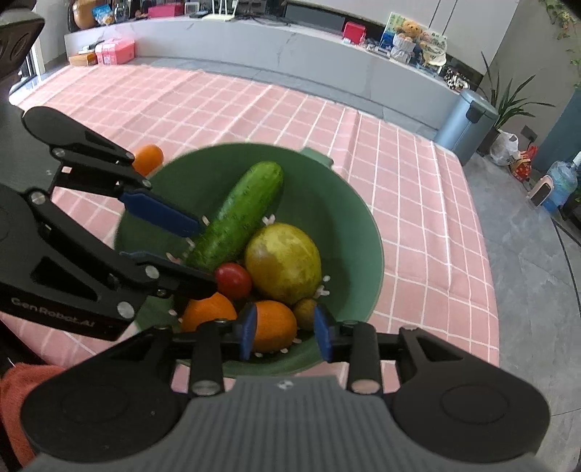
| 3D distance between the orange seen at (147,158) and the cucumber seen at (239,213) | 0.157 metres. |
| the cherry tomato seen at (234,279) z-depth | 0.197 metres. |
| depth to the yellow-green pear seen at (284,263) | 0.199 metres. |
